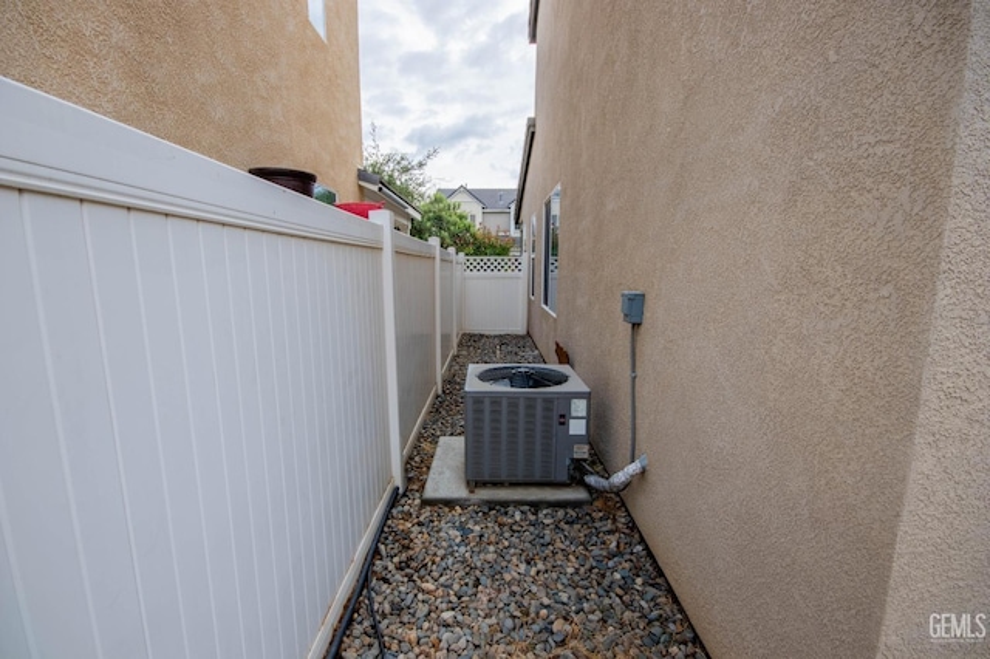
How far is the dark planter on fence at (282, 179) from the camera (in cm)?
169.0
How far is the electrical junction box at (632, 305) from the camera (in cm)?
231.2
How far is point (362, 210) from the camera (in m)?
2.740
